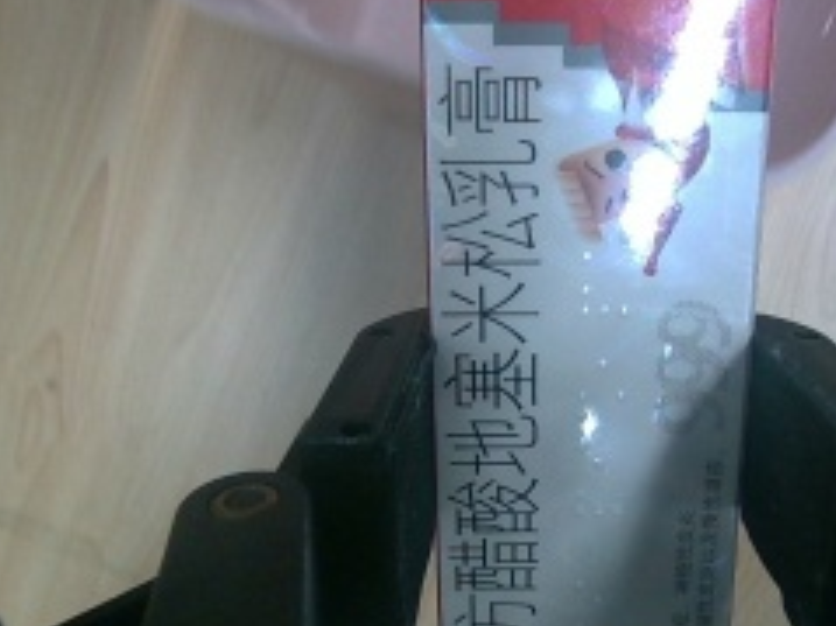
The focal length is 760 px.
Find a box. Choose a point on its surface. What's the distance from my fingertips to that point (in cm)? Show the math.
Where the fingertips would meet: pixel (586, 393), depth ≈ 11.2 cm
Box: pixel (596, 26), depth ≈ 8.6 cm
Ahead = object depth − fingertip depth = 8.6 − 11.2 = -2.6 cm
Right of the fingertips ≈ -0.1 cm
Down from the fingertips ≈ -4.3 cm
Total distance = √(ahead² + right² + down²) = √((-2.6)² + (-0.1)² + (-4.3)²) = 5.0 cm
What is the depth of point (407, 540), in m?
0.08
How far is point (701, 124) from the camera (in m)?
0.09
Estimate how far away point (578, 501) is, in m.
0.10
